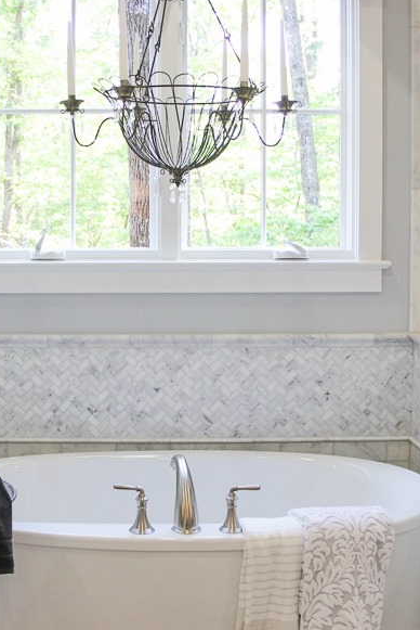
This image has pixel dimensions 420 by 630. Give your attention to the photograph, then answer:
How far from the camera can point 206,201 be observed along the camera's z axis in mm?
3514

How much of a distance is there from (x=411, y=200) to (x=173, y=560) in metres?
1.68

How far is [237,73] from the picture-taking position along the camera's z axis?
134 inches

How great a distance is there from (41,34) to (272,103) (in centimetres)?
89

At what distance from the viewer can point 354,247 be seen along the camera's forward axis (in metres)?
3.50

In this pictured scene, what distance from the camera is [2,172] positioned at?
137 inches

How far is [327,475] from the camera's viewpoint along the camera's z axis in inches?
127

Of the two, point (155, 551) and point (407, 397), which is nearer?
point (155, 551)

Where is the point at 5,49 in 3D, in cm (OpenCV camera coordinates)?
(-75, -98, 344)

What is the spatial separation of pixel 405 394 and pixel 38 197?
1537 millimetres

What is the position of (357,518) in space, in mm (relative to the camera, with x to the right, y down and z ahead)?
(396, 547, 2547)

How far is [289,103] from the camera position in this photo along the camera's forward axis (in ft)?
7.91

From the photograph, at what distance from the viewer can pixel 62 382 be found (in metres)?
3.38

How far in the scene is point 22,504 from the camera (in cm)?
313

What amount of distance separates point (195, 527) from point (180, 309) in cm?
108

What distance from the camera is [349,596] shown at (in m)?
2.49

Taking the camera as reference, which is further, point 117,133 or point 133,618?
point 117,133

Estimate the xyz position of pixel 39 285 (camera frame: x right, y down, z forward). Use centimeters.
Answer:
(-62, -11, 337)

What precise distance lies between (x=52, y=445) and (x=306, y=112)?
155cm

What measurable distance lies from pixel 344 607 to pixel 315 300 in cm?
128

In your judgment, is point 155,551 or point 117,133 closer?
point 155,551
